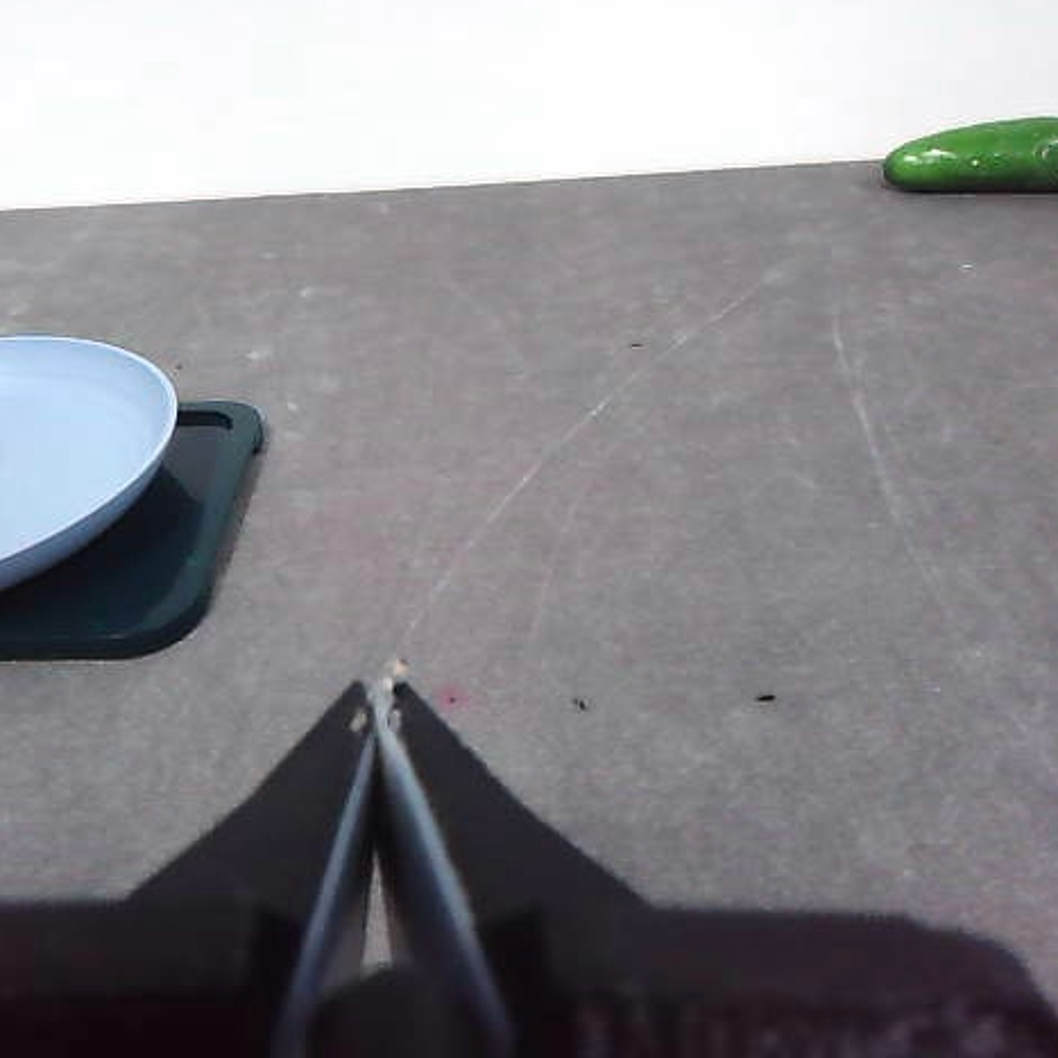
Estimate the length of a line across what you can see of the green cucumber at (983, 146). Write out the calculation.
Real size: about 4.1 cm
Edge pixels: (983, 124), (985, 189)
Size in pixels = sqrt((985 - 983)^2 + (189 - 124)^2) = 65 px
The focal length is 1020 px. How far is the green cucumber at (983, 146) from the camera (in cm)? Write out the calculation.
Depth = focal length * real size / size in pixels = 1020 * 4.1 / 65 = 64.3 cm
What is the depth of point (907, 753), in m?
0.275
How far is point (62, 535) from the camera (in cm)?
33.4
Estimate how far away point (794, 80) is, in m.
0.704
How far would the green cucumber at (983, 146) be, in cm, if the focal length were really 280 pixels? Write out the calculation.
Depth = focal length * real size / size in pixels = 280 * 4.1 / 65 = 17.7 cm
